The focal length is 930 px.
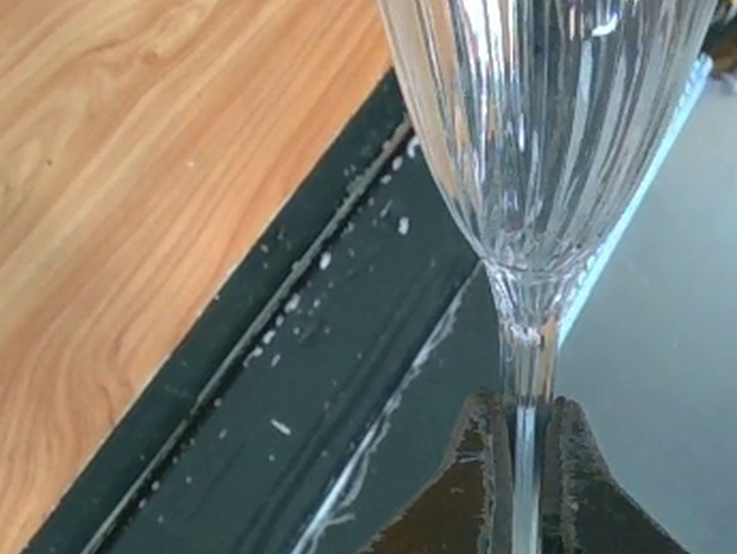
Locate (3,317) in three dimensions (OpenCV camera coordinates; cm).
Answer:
(-11.9, 1.4, 33.4)

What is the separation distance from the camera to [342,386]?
399mm

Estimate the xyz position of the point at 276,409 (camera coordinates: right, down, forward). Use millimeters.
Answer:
(-35, 53, 383)

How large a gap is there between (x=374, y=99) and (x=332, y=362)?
0.120 metres

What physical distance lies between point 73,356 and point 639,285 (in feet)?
0.983

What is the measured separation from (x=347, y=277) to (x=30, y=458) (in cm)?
14.0

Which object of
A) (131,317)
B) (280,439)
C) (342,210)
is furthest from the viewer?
(342,210)

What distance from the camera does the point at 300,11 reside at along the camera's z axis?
403 mm

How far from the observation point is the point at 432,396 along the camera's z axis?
42.1 centimetres

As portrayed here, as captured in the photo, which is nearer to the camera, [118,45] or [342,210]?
[118,45]

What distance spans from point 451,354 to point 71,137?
18.3 cm

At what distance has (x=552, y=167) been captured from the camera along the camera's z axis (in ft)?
0.319

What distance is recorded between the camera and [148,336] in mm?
359

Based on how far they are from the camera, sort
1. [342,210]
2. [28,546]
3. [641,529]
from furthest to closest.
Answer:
[342,210], [28,546], [641,529]

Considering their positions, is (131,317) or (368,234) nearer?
(131,317)

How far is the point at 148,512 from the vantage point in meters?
0.354

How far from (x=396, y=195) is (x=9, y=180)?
0.157 m

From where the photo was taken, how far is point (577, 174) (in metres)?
0.098

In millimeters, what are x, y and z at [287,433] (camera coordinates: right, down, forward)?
(-31, 63, 384)

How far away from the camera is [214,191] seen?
1.236 ft

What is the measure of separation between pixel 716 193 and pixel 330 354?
28.8cm

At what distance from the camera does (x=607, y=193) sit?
10.0 cm

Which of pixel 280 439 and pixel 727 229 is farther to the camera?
pixel 727 229
